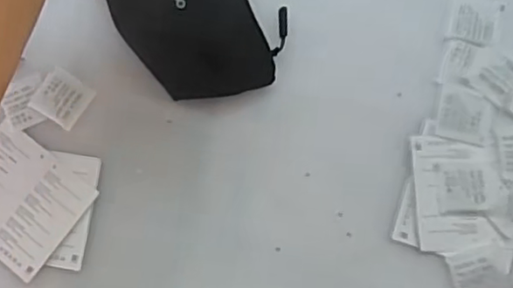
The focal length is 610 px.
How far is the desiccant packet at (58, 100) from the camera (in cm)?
48.5
